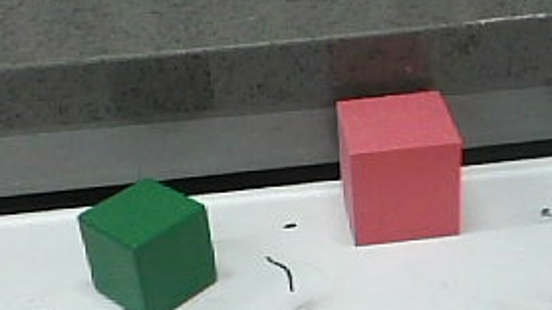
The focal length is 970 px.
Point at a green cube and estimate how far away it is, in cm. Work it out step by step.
Location: (149, 247)
Edge pixels: (94, 279), (207, 217)
Size in the image = sqrt((207 - 94)**2 + (279 - 217)**2) = 129 px
Real size ~ 6.9 cm
Depth = focal length * real size / size in the image = 970 * 6.9 / 129 = 51.9 cm
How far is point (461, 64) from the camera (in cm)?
56.2
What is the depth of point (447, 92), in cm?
57.4
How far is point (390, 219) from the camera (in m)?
0.532
